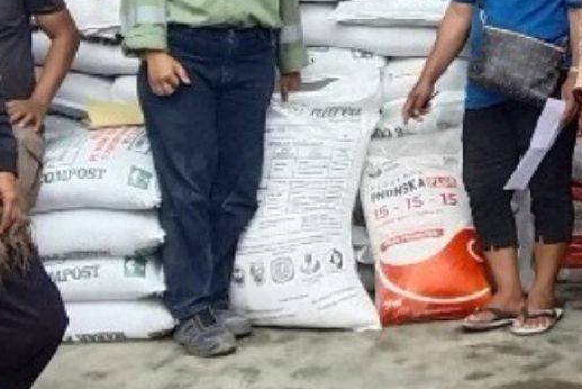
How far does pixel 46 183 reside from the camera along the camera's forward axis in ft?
14.0

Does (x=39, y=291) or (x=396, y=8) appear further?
(x=396, y=8)

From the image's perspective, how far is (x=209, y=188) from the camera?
412 cm

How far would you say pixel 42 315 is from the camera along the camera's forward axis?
10.6ft

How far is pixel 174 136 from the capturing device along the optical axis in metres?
4.02

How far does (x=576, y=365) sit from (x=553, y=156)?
0.72 m

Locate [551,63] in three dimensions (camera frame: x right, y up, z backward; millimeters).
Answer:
(847, 424, -3869)

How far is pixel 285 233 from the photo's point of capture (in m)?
4.21

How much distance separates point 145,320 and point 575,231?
169 centimetres

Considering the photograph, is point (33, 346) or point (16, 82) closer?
point (33, 346)

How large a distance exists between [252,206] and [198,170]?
268 mm

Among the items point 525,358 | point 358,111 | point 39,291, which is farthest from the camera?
point 358,111

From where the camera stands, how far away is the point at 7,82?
3976mm

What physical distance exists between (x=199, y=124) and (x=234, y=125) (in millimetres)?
141

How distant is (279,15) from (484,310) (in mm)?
1237

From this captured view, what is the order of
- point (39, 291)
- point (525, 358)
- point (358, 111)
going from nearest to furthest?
1. point (39, 291)
2. point (525, 358)
3. point (358, 111)

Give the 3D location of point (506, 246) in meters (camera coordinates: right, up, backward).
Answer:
(0.74, -0.18, -4.14)

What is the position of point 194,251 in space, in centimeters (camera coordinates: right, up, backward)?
(-32, -19, -408)

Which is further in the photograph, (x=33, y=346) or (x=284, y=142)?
(x=284, y=142)

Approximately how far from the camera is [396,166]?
445cm

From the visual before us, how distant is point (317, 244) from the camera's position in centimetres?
421

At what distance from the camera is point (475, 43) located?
4.04 meters

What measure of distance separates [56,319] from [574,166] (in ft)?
7.35
